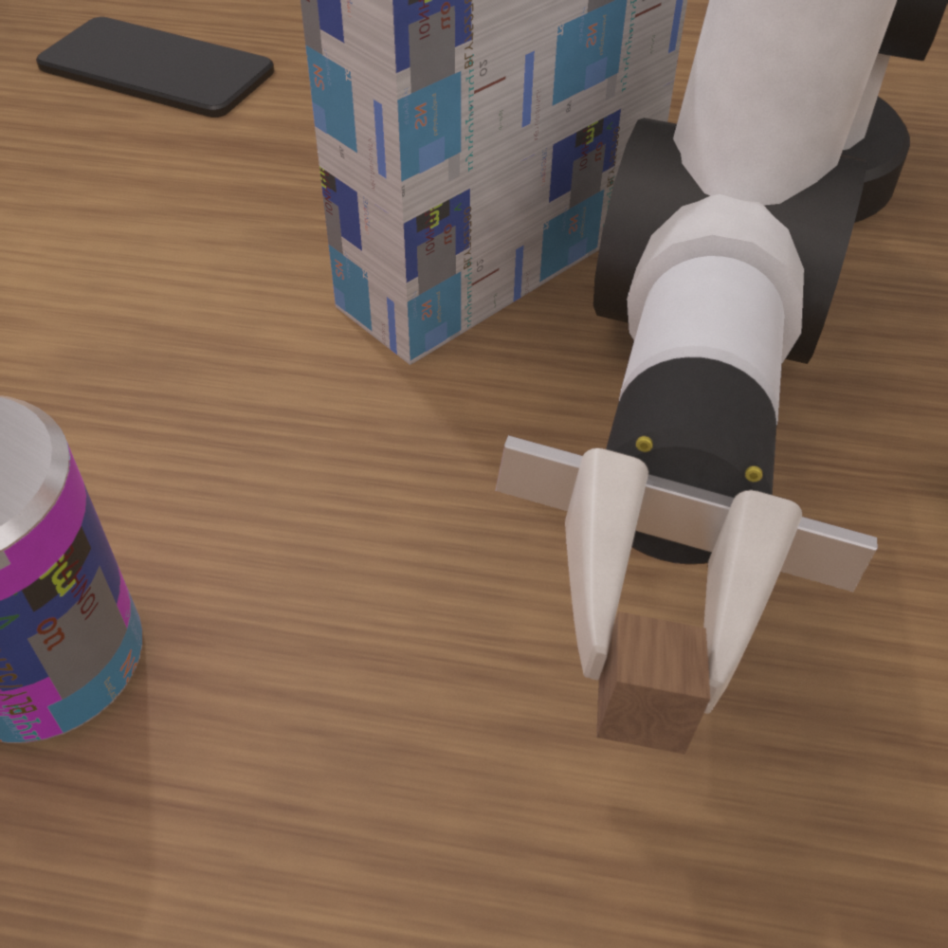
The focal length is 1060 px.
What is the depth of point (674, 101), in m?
0.678
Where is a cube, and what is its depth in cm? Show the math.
Position in the image: (653, 683)
Endpoints: (644, 746), (667, 621)
Apparent size = sqrt((667 - 644)^2 + (746 - 621)^2) = 127 px
True size ≈ 3.3 cm
Distance = focal length * true size / apparent size = 1060 * 3.3 / 127 = 27.5 cm
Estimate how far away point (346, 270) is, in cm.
51.2
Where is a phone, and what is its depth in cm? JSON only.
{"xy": [156, 65], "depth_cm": 68.5}
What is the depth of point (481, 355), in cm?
52.0
